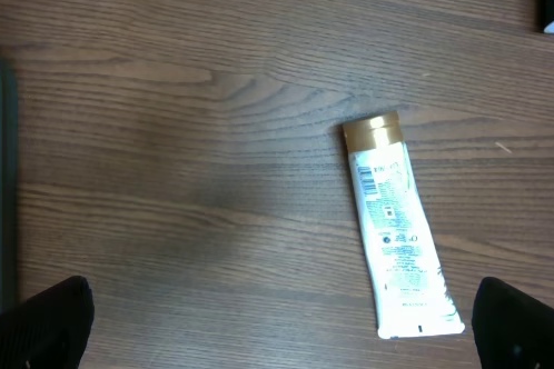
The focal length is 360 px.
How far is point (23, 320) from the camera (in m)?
0.07
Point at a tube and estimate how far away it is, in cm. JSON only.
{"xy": [417, 313], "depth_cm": 31.8}
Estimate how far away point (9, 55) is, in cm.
31.1
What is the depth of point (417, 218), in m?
0.32
